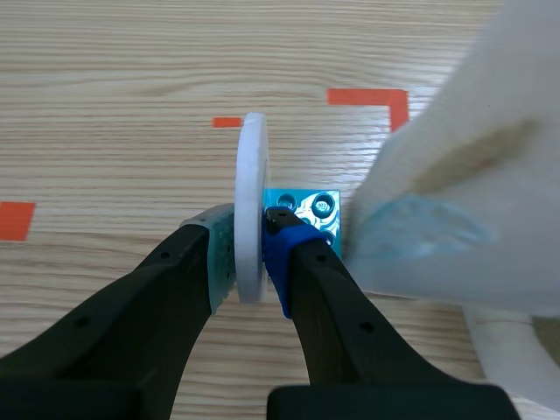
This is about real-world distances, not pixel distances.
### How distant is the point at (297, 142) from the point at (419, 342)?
12.0 cm

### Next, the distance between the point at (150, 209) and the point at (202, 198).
2.8 cm

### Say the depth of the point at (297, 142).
18.9 cm

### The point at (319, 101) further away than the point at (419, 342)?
Yes

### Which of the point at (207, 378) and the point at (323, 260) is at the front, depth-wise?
The point at (323, 260)

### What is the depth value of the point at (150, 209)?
18.1 cm

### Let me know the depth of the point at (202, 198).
18.2 cm

